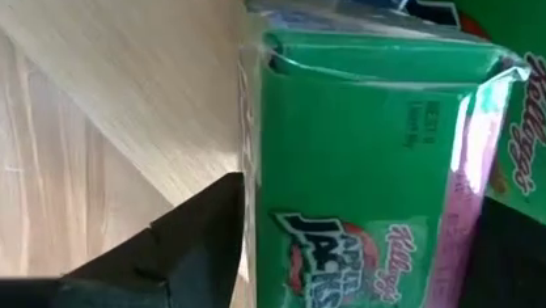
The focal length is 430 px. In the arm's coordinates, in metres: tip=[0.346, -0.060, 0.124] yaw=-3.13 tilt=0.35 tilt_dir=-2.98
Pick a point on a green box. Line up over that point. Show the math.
Green box: at (354, 222)
Spot straight below the gripper: (338, 189)
Error right in the picture ≈ -0.014 m (measured parallel to the ground, though from here the point appears right of the landing spot)
Error up in the picture ≈ 0.013 m (measured parallel to the ground, though from here the point appears below the landing spot)
Picture right, in the arm's axes = (cos(yaw), sin(yaw)) = (cos(-3.13), sin(-3.13)) = (-1.000, -0.012)
Picture up, in the arm's axes = (-sin(yaw), cos(yaw)) = (0.012, -1.000)
Move = error right × picture right + error up × picture up = -0.014 × (-1.000, -0.012) + 0.013 × (0.012, -1.000) = (0.014, -0.013) m
New position = tip + move = (0.346, -0.060) + (0.014, -0.013) = (0.360, -0.073) m
Length of the move = √(0.014² + (-0.013)²) = 0.019 m
Already lined up (within 0.02 m)? 0.019 < 0.02, so yes
